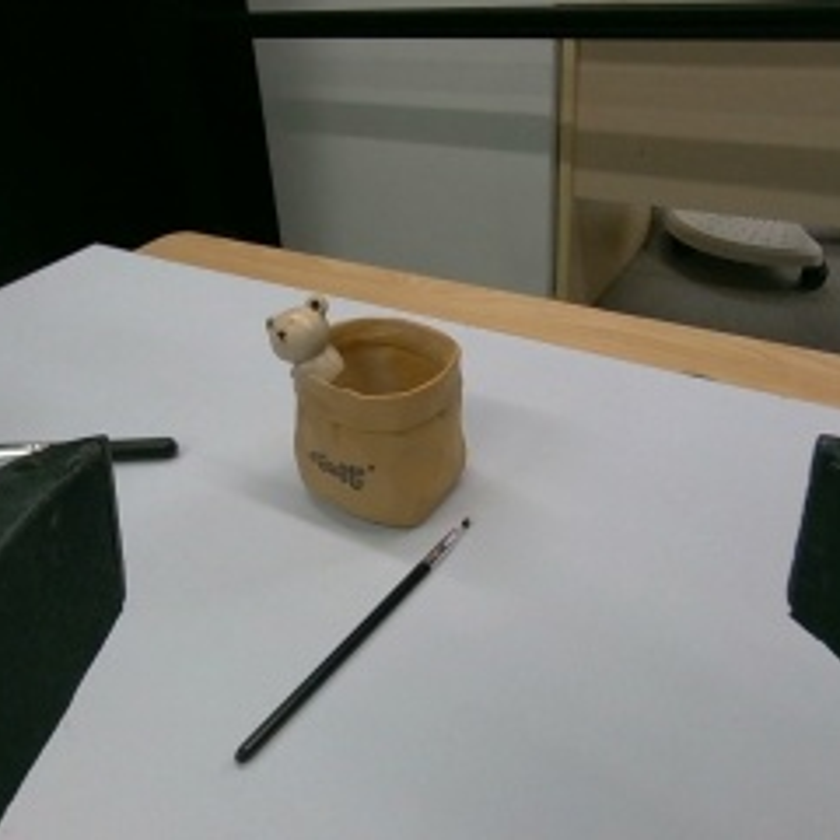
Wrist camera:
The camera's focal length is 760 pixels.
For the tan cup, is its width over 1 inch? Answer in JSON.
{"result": true}
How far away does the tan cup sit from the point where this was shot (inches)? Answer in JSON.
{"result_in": 13.1}
